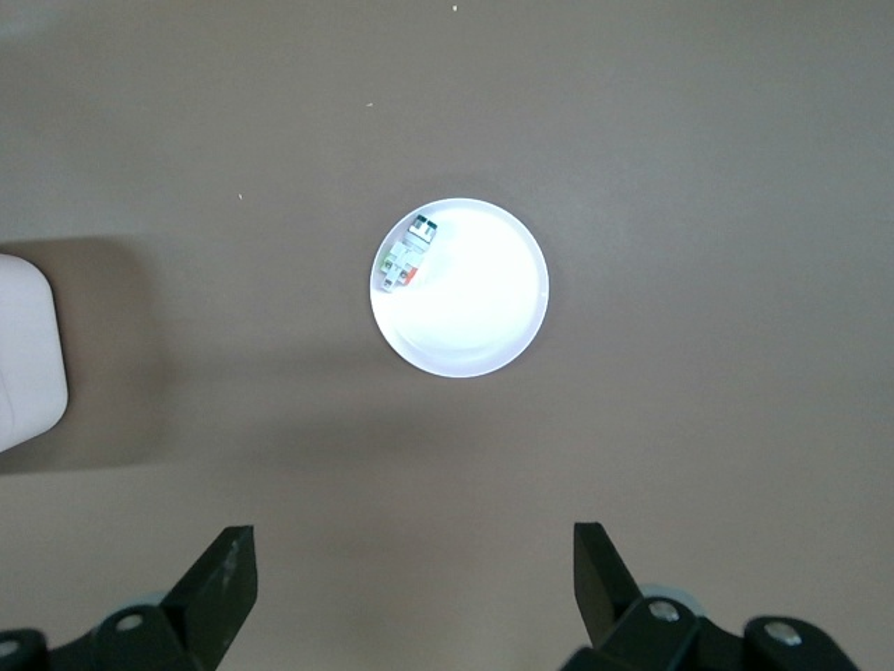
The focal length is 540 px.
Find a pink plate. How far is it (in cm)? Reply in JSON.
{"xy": [475, 329], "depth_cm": 57.5}
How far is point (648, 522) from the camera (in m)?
0.598
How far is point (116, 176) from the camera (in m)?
0.572
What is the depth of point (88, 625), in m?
0.633
